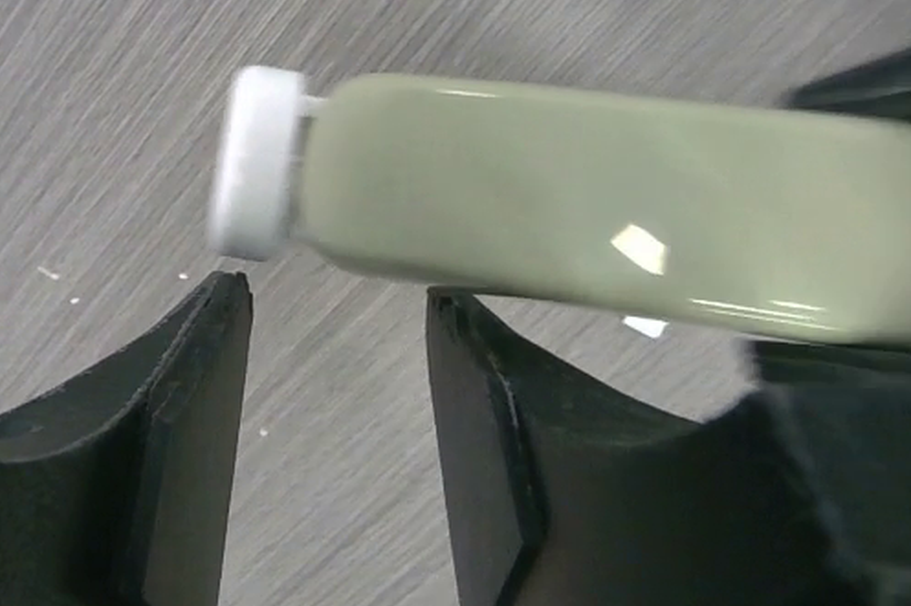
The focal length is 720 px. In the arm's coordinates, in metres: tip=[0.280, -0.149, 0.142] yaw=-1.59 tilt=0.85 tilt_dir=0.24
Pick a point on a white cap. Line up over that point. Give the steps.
White cap: at (259, 163)
Where the gripper would land: (431, 229)
Gap right in the picture ≈ 0.004 m
Gap up in the picture ≈ 0.026 m
Picture right, in the arm's axes = (cos(yaw), sin(yaw)) = (cos(-1.59), sin(-1.59)) = (-0.019, -1.000)
Picture up, in the arm's axes = (-sin(yaw), cos(yaw)) = (1.000, -0.019)
Move = gap right * picture right + gap up * picture up = 0.004 * (-0.019, -1.000) + 0.026 * (1.000, -0.019) = (0.026, -0.004) m
Goal = tip + move = (0.280, -0.149) + (0.026, -0.004) = (0.306, -0.153) m
Length of the move = sqrt(0.026^2 + (-0.004)^2) = 0.026 m
Lined up already (within 0.02 m)? 0.026 >= 0.02, so no
